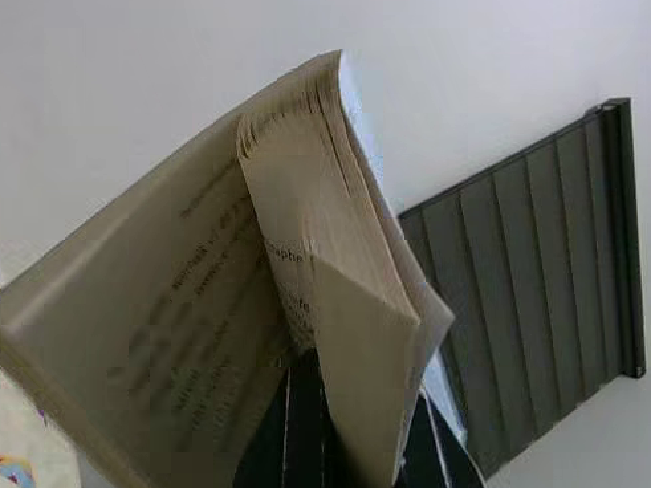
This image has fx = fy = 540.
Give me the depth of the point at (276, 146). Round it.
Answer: about 0.09 m
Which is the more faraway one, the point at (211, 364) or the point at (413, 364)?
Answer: the point at (211, 364)
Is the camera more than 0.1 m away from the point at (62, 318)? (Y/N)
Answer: N
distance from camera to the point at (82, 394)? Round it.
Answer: about 0.09 m
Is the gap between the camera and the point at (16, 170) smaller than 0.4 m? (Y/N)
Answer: N
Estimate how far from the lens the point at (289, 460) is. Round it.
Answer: about 0.07 m
